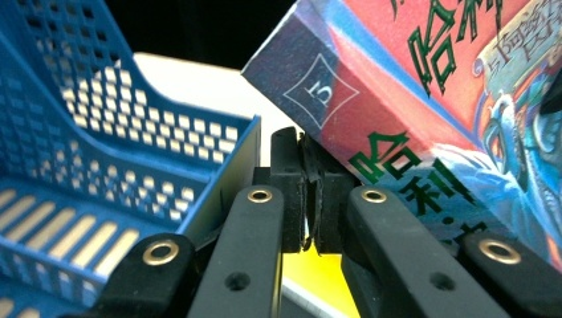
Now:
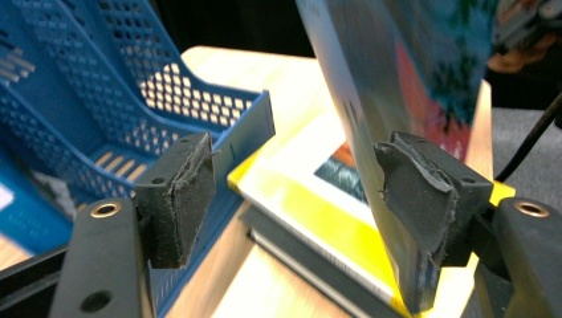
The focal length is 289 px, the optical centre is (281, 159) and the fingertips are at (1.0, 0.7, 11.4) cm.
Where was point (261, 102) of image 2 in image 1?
[253, 131]
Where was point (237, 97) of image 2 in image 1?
[214, 121]
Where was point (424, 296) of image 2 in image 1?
out of view
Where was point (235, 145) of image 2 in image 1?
[225, 189]
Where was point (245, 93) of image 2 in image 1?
[229, 118]
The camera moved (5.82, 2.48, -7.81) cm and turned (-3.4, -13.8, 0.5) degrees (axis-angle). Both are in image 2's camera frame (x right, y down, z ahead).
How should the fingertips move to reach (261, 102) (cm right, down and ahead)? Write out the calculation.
In image 1: (253, 131)
Lens distortion: small
Without the rotation = (253, 131) rotated by (3.4, 13.8, -0.5) degrees = (323, 113)
Shift in x = 323 - 261 = 62 px
Pixels from centre = 323 - 281 = 42 px
Depth = (focal length * move right - pixels from centre * move ahead) / shift = (289 * 5.82 - 42 * (-7.81)) / 62 = (1681.98 - (-328.02)) / 62 = 2010 / 62 = 32.4 cm
Right of the camera = (x - centre x) * depth / focal length = (261 - 281) * 32.4 / 289 = -2.2 cm
Down from the camera = (y - centre y) * depth / focal length = (102 - 159) * 32.4 / 289 = -6.4 cm
From the fingertips = (right, down, depth) - fingertips = (-2.2, -6.4, 32.4) - (1.0, 0.7, 11.4) = (-3.2, -7.1, 21.0) cm
If I closed now, would that point be between the fingertips? no
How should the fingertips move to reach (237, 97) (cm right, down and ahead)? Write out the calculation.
In image 1: (214, 121)
Lens distortion: small
Without the rotation = (214, 121) rotated by (3.4, 13.8, -0.5) degrees = (284, 105)
Shift in x = 284 - 237 = 47 px
Pixels from centre = 284 - 281 = 3 px
Depth = (focal length * move right - pixels from centre * move ahead) / shift = (289 * 5.82 - 3 * (-7.81)) / 47 = (1681.98 - (-23.43)) / 47 = 1705.41 / 47 = 36.3 cm
Right of the camera = (x - centre x) * depth / focal length = (237 - 281) * 36.3 / 289 = -5.5 cm
Down from the camera = (y - centre y) * depth / focal length = (97 - 159) * 36.3 / 289 = -7.8 cm
From the fingertips = (right, down, depth) - fingertips = (-5.5, -7.8, 36.3) - (1.0, 0.7, 11.4) = (-6.5, -8.5, 24.9) cm
If I closed now, would that point be between the fingertips? no
